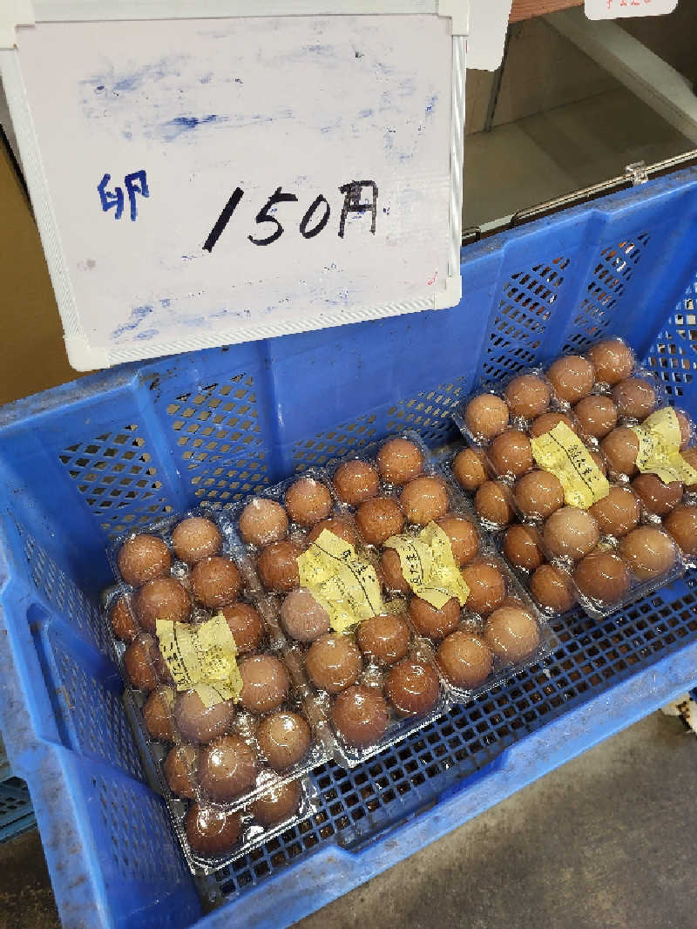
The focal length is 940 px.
How wide do my fingers need to spread to hold the yellow label sticker at (340, 580)?
a) 3.0 cm
b) 5.2 cm

b

Does the brown egg at (226, 769) have a width larger than 10 cm?
a) Yes
b) No

b

Judging from the image, how far is the yellow label sticker at (340, 580) from the brown egg at (226, 769)?
a) 4.7 cm
b) 16.6 cm
c) 8.8 cm
d) 2.5 cm

b

